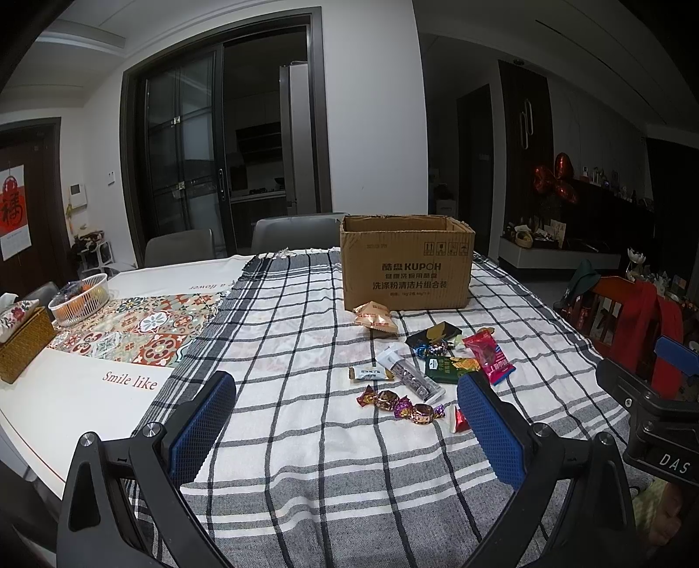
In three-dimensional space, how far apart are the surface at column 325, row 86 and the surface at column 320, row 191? About 0.67m.
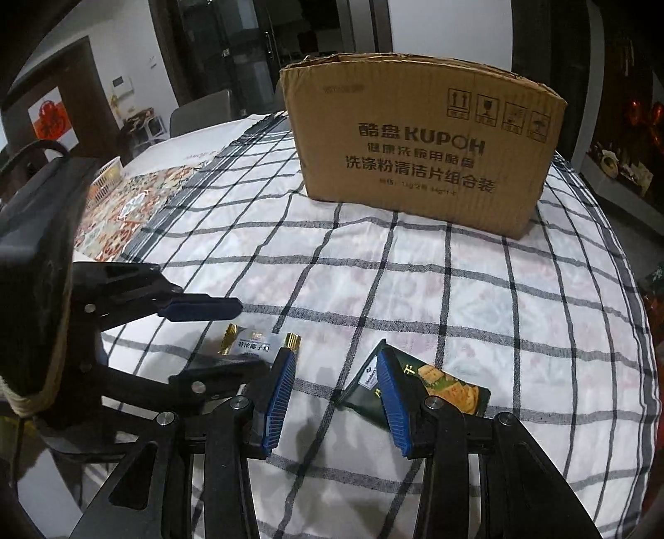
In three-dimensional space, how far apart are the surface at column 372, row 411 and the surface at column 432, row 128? About 0.20m.
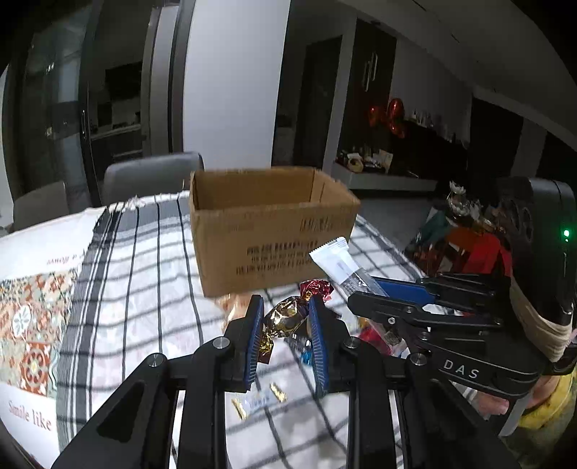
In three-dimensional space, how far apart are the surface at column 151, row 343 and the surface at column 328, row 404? About 0.24m.
